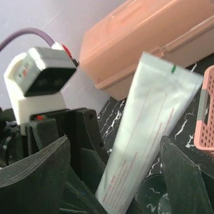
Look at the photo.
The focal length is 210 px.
How far apart are the jaw tips and the tube at (x=146, y=136)?
A: 3.1 cm B: 5.2 cm
A
